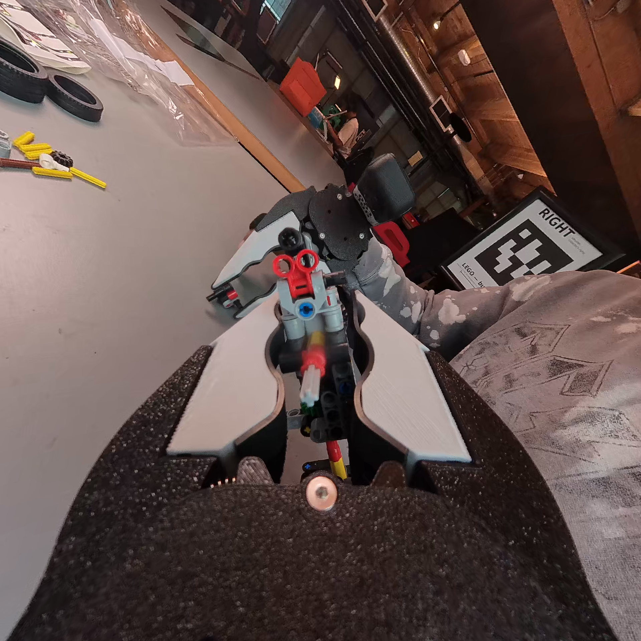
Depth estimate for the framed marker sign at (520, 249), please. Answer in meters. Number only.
0.707
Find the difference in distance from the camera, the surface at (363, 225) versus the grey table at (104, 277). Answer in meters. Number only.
0.092
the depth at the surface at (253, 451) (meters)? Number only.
0.068
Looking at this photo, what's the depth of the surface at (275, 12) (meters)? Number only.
3.929
